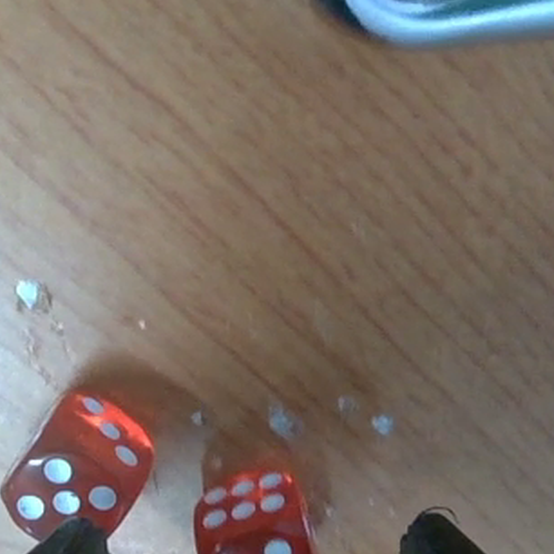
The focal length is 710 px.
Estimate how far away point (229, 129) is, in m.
0.10
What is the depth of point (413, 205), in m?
0.10
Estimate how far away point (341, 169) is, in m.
0.10
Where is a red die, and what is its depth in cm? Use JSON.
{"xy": [254, 534], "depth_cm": 9.5}
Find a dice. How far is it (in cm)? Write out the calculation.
Pixel: (85, 468)
Edges: (37, 538), (123, 413)
Size in the image = sqrt((123 - 37)^2 + (538 - 413)^2) = 152 px
Actual size ≈ 2.1 cm
Distance from the camera = focal length * actual size / size in the image = 710 * 2.1 / 152 = 9.8 cm
